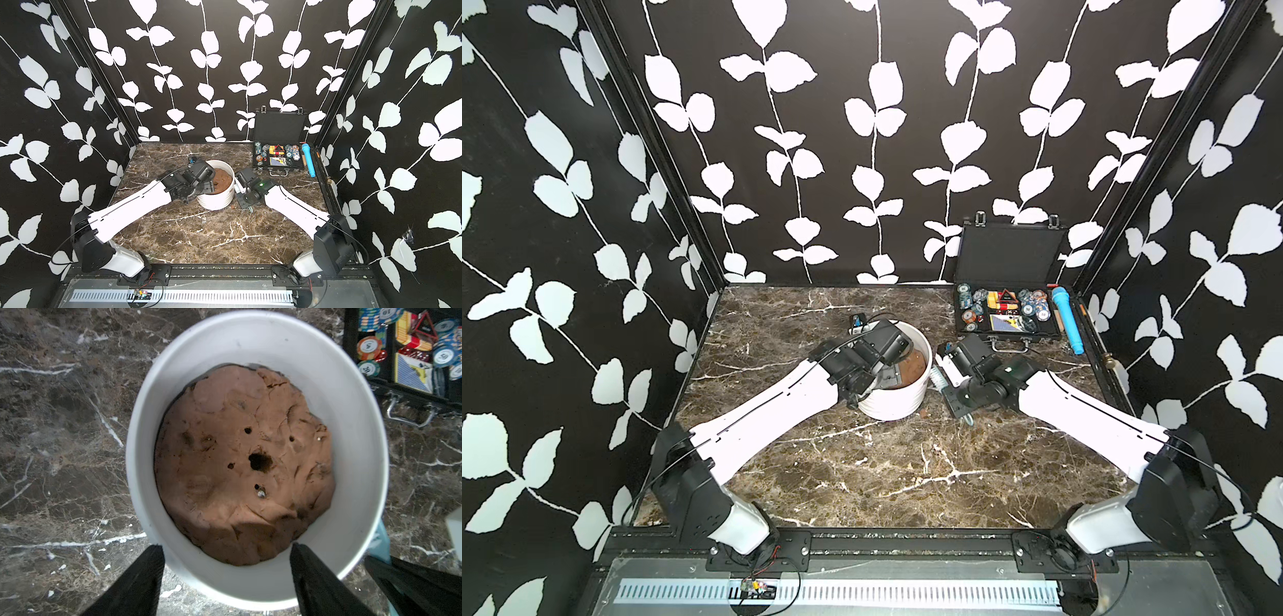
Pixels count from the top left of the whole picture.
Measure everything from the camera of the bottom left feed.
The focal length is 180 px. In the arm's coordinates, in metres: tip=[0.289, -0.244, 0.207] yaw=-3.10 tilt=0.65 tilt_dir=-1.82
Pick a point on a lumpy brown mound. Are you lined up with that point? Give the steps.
Lumpy brown mound: at (241, 460)
Spot straight below the gripper: (212, 525)
Offset right in the picture ≈ 0.026 m
Offset up in the picture ≈ 0.051 m
Picture right, in the arm's axes = (cos(yaw), sin(yaw)) = (cos(-3.10), sin(-3.10)) = (-0.999, -0.042)
Picture up, in the arm's axes = (-sin(yaw), cos(yaw)) = (0.042, -0.999)
Move = offset right × picture right + offset up × picture up = 0.026 × (-0.999, -0.042) + 0.051 × (0.042, -0.999) = (-0.024, -0.052) m
Goal = tip + move = (0.289, -0.244) + (-0.024, -0.052) = (0.265, -0.296) m
Distance to move = √((-0.024)² + (-0.052)²) = 0.057 m
Lined up (within 0.02 m)? 0.057 ≥ 0.02, so no
